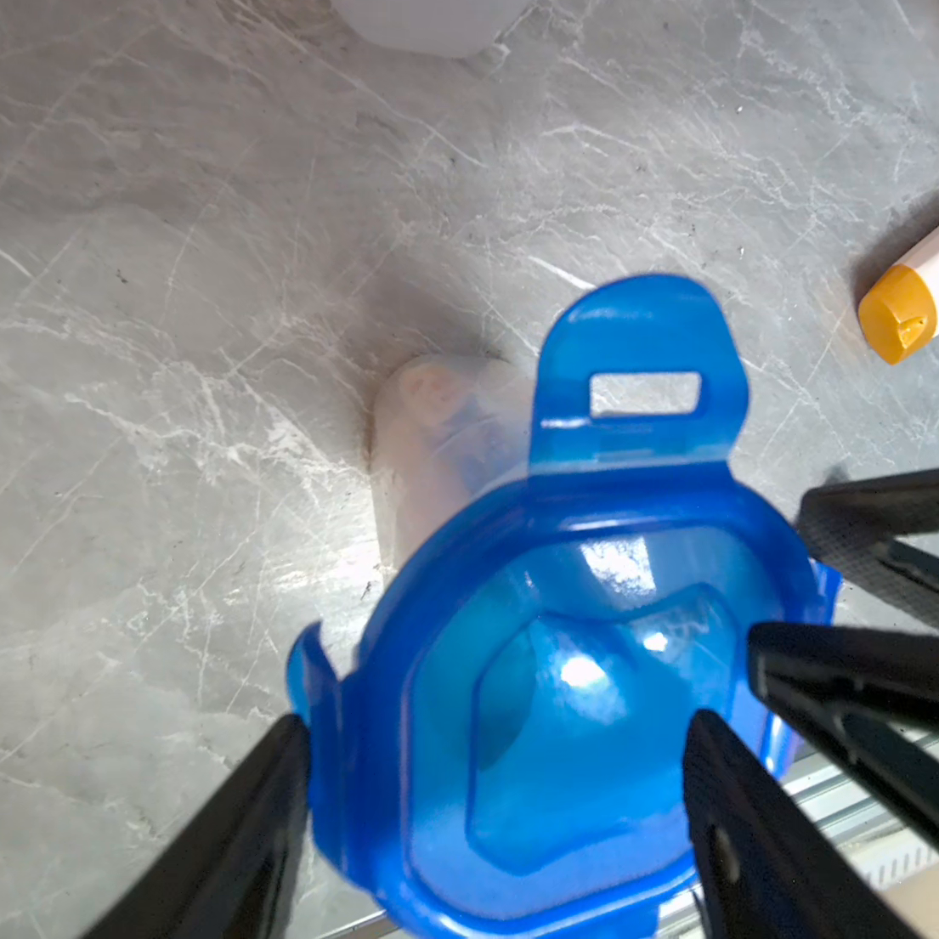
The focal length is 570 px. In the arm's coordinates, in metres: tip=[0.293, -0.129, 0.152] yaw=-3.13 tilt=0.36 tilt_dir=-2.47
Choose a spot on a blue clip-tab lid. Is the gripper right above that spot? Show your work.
Blue clip-tab lid: at (551, 608)
Going straight down, the gripper lands at: (501, 743)
Gap right in the picture ≈ 0.005 m
Gap up in the picture ≈ 0.027 m
Picture right, in the arm's axes = (cos(yaw), sin(yaw)) = (cos(-3.13), sin(-3.13)) = (-1.000, -0.012)
Picture up, in the arm's axes = (-sin(yaw), cos(yaw)) = (0.012, -1.000)
Move = gap right · picture right + gap up · picture up = 0.005 · (-1.000, -0.012) + 0.027 · (0.012, -1.000) = (-0.005, -0.027) m
Target = tip + move = (0.293, -0.129) + (-0.005, -0.027) = (0.288, -0.156) m
Length of the move = √((-0.005)² + (-0.027)²) = 0.027 m
Lined up (within 0.02 m)? 0.027 ≥ 0.02, so no
